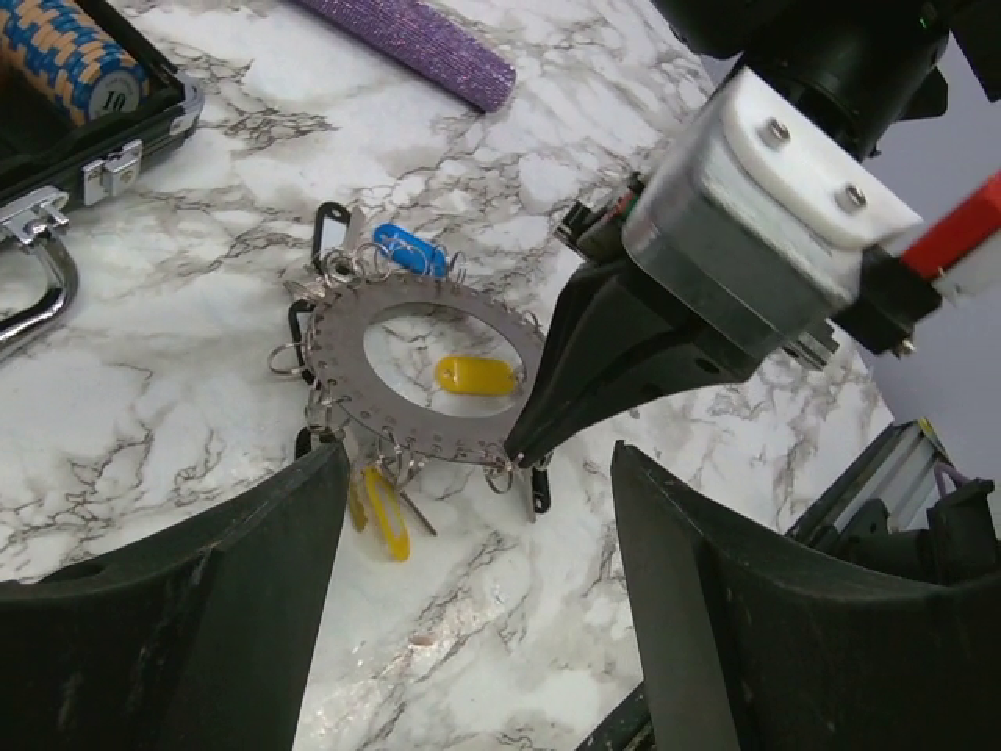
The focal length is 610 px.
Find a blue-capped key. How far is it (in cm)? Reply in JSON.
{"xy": [415, 254], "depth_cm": 35.9}
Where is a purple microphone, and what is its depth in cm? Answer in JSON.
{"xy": [404, 30], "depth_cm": 39.7}
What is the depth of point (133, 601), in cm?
6.4
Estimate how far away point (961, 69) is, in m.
0.611
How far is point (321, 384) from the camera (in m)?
0.270
